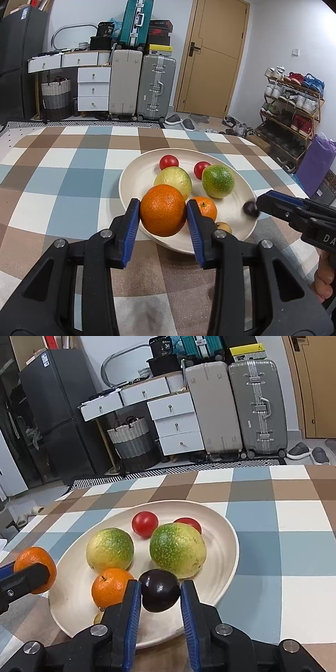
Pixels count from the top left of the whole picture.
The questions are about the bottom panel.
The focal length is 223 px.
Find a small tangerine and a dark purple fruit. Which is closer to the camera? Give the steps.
Small tangerine: at (110, 586), depth ≈ 18.2 cm
Dark purple fruit: at (159, 590), depth ≈ 12.4 cm
Depths: 12.4 < 18.2
Closer: dark purple fruit
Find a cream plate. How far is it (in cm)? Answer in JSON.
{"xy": [226, 551], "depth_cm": 21.0}
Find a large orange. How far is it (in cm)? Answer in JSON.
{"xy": [34, 556], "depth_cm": 16.5}
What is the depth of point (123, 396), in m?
1.635
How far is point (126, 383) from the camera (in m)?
1.645
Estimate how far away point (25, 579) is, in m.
0.144
